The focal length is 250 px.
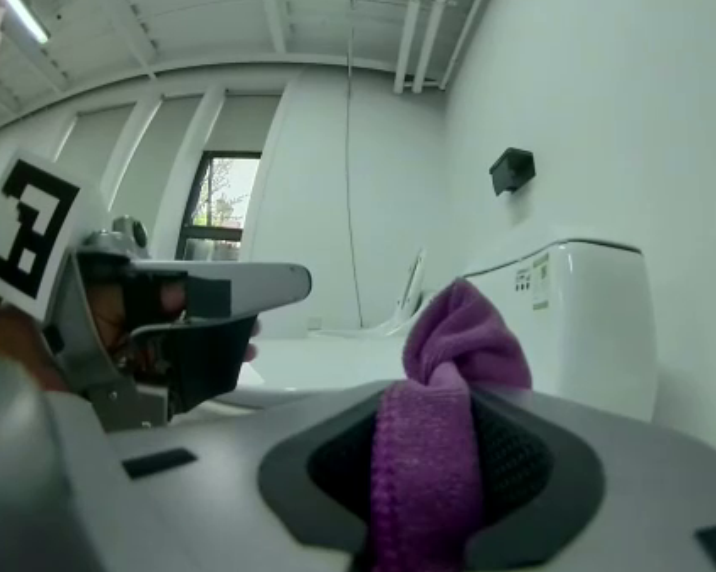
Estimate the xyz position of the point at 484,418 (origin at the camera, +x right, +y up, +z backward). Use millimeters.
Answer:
(41, -48, -78)

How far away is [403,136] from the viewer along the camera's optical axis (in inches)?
77.26

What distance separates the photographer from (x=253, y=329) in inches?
6.21

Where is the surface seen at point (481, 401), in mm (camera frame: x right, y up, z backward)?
(41, -43, -81)

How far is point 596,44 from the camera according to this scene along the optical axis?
1.010 feet

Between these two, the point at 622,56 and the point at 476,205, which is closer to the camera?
the point at 622,56

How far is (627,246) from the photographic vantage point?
0.209 m

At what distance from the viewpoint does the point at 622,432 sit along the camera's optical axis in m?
0.042

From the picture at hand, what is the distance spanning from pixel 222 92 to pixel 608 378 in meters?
3.431

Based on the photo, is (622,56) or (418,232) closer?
(622,56)

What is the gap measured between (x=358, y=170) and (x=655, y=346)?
2.078m

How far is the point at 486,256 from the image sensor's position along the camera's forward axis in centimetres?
48.2

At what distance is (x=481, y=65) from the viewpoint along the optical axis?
112.1 cm

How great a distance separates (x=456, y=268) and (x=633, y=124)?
1.295 metres

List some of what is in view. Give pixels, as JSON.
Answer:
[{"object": "purple cloth", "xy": [430, 500]}]

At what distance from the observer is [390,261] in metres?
1.854

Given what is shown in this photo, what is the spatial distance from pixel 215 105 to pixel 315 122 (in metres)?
1.215

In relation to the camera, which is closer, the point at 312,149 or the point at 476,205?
the point at 476,205
